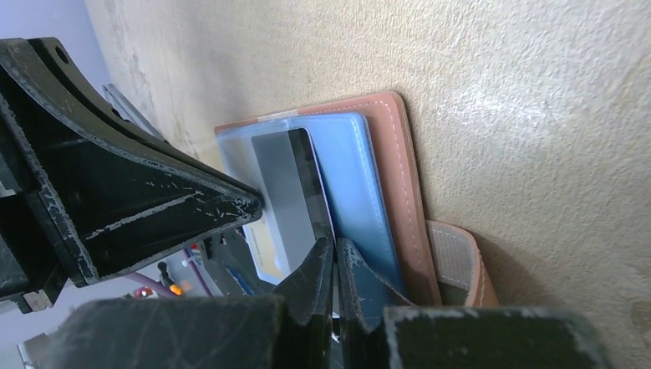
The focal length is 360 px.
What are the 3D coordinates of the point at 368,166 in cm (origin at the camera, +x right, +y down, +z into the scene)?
(1.4, -0.6, 11.6)

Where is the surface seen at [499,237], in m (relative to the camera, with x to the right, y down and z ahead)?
(0.046, 0.014, 0.094)

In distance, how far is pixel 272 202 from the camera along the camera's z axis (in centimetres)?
18.6

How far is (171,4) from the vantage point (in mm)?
235

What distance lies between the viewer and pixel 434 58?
0.299 feet

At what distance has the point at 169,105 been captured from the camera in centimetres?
33.0

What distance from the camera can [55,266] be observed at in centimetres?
15.2

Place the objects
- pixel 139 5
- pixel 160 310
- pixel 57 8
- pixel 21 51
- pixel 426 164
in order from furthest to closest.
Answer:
pixel 57 8 → pixel 139 5 → pixel 21 51 → pixel 426 164 → pixel 160 310

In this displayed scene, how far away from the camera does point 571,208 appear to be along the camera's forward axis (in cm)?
7.6

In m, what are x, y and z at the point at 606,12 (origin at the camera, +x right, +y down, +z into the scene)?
(0.049, -0.030, 0.060)

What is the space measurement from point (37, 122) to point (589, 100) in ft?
0.575

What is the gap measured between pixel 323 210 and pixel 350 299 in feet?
0.224

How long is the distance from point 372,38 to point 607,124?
65 mm

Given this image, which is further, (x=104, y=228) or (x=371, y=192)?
(x=104, y=228)

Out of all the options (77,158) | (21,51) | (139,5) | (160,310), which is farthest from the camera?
(139,5)

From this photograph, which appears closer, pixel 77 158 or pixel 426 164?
pixel 426 164

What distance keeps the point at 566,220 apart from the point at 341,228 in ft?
0.265

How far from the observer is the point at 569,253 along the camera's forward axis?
0.080m

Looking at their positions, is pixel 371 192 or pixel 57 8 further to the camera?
pixel 57 8

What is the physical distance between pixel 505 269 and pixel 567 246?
0.064ft

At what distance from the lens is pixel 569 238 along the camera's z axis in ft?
0.257

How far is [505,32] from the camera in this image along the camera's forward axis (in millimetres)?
75
